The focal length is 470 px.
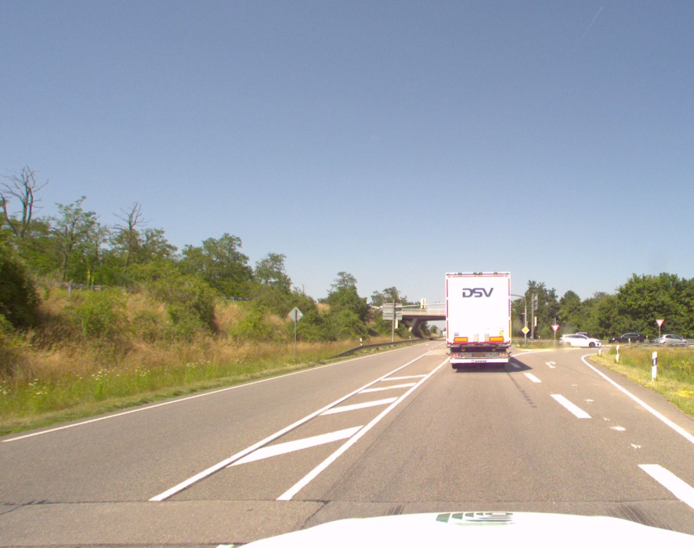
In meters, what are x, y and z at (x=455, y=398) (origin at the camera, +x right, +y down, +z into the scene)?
(2.54, 2.86, 10.61)

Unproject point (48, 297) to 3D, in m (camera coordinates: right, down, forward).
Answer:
(-12.16, 1.21, 24.23)

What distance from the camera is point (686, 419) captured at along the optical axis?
6.85 metres

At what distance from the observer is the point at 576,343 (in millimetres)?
47312

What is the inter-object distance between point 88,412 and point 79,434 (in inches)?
94.9

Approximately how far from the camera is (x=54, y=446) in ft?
25.9

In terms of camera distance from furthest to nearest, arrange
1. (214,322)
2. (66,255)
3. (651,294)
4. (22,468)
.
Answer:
(651,294) > (66,255) > (214,322) > (22,468)

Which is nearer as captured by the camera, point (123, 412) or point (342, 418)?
point (342, 418)

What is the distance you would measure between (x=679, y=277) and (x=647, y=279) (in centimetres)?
500

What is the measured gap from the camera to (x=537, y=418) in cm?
762

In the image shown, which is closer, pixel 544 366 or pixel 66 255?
pixel 544 366

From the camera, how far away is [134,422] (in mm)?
9714

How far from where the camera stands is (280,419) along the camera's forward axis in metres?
9.00

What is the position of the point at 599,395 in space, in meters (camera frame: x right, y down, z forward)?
(6.05, 2.85, 10.12)

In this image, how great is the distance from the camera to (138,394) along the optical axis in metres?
15.3

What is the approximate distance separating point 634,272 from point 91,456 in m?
72.6

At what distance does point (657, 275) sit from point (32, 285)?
72504mm

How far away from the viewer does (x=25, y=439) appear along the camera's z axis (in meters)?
8.57

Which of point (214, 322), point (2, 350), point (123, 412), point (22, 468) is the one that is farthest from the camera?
point (214, 322)

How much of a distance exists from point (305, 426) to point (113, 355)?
1593cm

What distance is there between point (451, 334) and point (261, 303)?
26.7m

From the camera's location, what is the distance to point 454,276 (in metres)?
18.3

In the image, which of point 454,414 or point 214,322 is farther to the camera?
point 214,322
